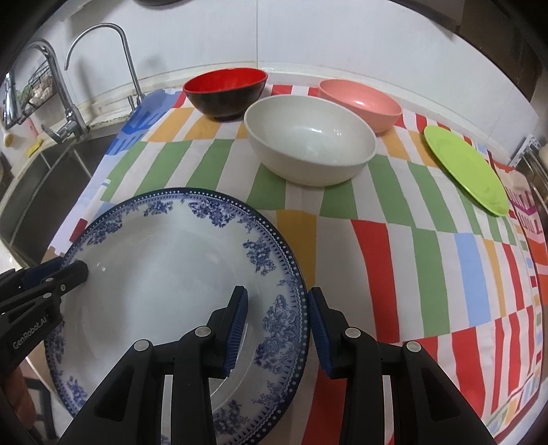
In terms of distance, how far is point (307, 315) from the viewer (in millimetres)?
109

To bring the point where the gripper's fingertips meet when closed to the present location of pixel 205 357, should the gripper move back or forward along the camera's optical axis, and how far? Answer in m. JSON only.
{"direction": "back", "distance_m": 0.062}

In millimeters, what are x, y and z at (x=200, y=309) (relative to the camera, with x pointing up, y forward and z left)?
(-50, 131, 52)

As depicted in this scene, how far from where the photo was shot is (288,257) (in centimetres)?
12.9

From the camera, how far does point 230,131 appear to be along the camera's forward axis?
257 mm

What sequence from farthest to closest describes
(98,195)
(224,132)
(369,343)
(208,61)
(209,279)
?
(208,61), (224,132), (98,195), (209,279), (369,343)

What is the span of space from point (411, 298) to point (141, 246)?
23.1 centimetres

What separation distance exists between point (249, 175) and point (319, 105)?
119 mm

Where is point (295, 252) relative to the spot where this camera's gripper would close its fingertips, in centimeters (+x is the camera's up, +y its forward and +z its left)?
(2.3, 3.8, -1.3)

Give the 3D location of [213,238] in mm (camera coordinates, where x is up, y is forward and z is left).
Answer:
(-2, 149, 46)

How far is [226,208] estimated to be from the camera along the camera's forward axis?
150 millimetres

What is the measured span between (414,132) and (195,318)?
42.6cm

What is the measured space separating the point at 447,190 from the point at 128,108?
666mm

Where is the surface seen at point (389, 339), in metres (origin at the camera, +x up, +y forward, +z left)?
(-0.079, 0.131, -0.086)

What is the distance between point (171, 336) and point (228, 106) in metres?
0.261

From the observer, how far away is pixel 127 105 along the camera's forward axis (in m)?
0.356

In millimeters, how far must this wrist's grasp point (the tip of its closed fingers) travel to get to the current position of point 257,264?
23

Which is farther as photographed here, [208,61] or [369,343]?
[208,61]

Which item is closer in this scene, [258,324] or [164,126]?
[258,324]

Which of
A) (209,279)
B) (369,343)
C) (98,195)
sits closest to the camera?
(369,343)

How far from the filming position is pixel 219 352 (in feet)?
0.231

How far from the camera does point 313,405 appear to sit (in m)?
0.107

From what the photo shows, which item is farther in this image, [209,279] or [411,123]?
[411,123]

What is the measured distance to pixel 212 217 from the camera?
15.1cm

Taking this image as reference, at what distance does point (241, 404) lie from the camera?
8.4cm

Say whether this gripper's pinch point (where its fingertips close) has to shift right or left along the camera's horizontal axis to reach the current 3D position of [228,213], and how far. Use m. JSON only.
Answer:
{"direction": "left", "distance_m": 0.036}

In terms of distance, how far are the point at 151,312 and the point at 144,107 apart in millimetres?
379
